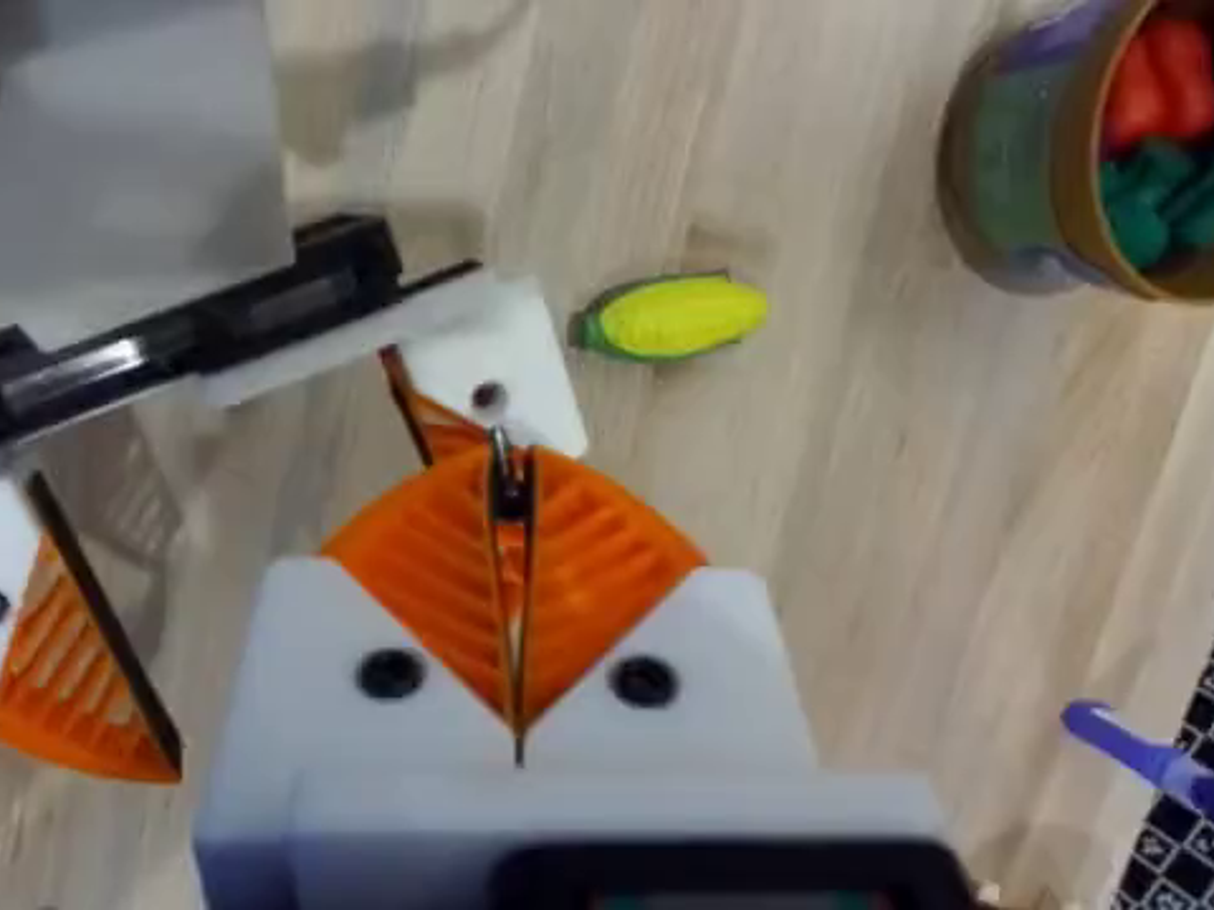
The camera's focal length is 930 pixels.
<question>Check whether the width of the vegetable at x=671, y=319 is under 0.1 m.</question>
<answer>Yes</answer>
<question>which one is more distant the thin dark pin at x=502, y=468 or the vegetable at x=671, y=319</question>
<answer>The vegetable</answer>
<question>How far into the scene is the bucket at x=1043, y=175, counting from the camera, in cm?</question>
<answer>Approximately 39 cm</answer>
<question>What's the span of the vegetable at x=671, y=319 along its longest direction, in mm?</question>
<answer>Approximately 89 mm</answer>
